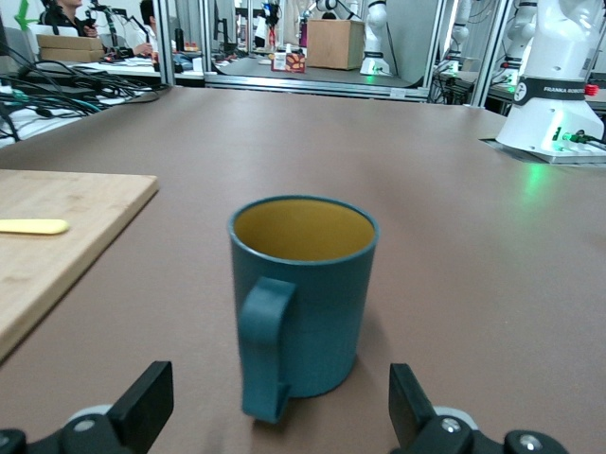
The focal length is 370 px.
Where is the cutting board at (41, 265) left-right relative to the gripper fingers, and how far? left by 19.7 centimetres
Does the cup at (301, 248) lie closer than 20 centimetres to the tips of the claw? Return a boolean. true
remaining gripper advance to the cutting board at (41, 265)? approx. 12.3 centimetres
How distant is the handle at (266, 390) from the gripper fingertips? approx. 1.4 centimetres
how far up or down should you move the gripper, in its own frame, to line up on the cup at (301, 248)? up by 4.5 centimetres
